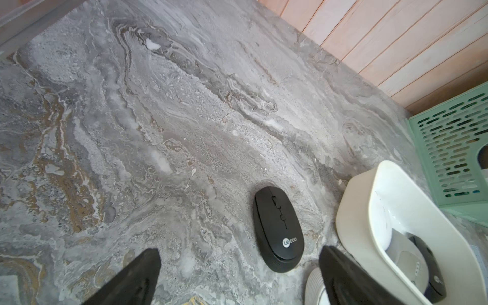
1. tcp to the broad black mouse at (434,293) along the approach axis, how far
Answer in centimeters. A rough figure will do. Number only.
8
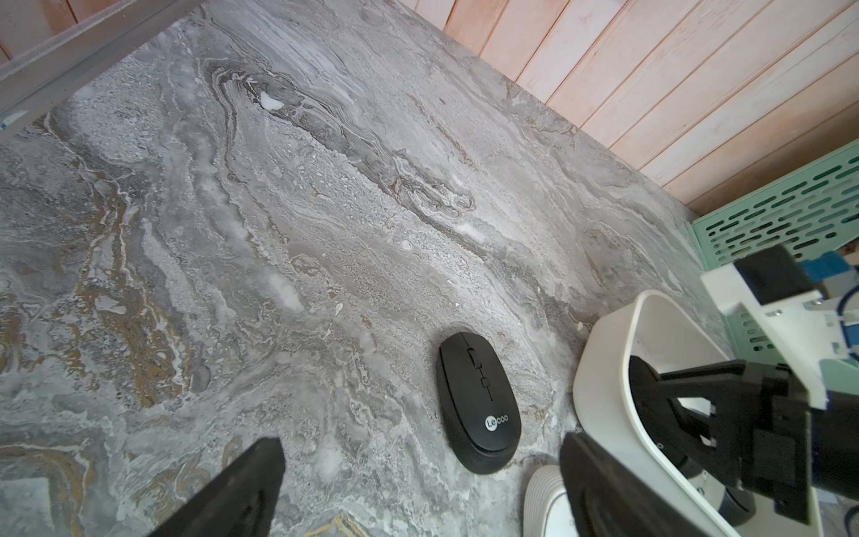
2. tcp to the black mouse at (481,418) along the approach axis, how far
Answer in centimeters. A rough figure will do. Number only.
8
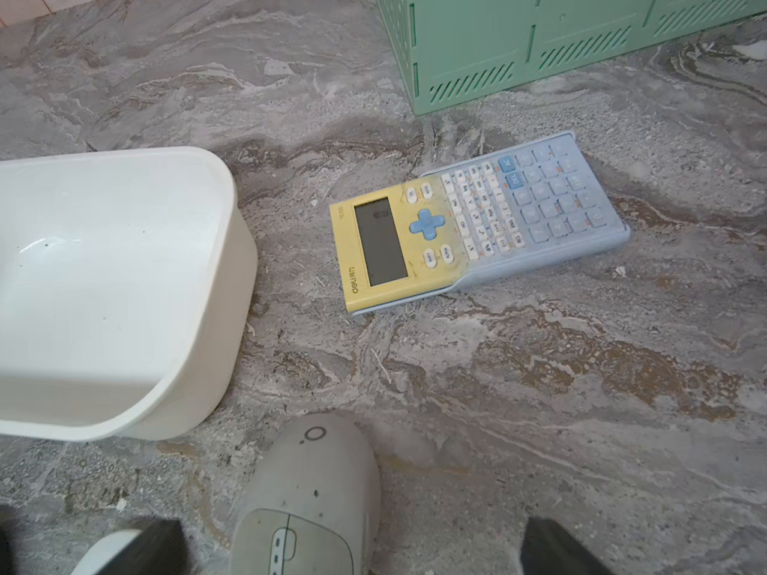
3. tcp to the grey mouse at (309,514) along the approach axis, how far
Answer in centimeters. A rough figure will do. Number only.
6
